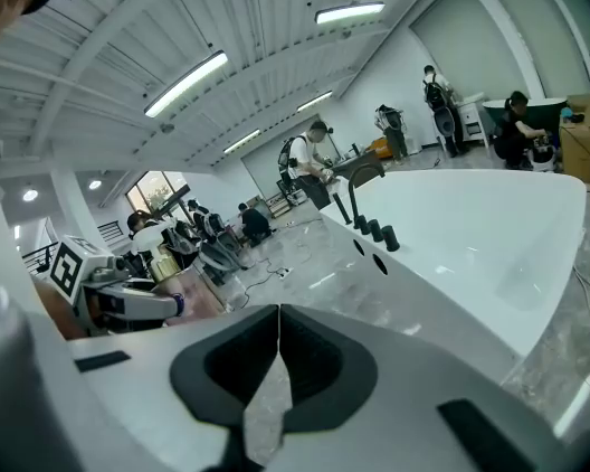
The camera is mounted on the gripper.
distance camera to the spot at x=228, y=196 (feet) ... 15.5
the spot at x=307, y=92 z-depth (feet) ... 12.1
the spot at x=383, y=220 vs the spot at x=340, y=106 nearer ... spot at x=383, y=220
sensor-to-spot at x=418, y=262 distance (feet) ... 1.5
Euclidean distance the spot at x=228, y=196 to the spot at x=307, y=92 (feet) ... 12.3
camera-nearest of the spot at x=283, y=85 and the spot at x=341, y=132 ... spot at x=283, y=85
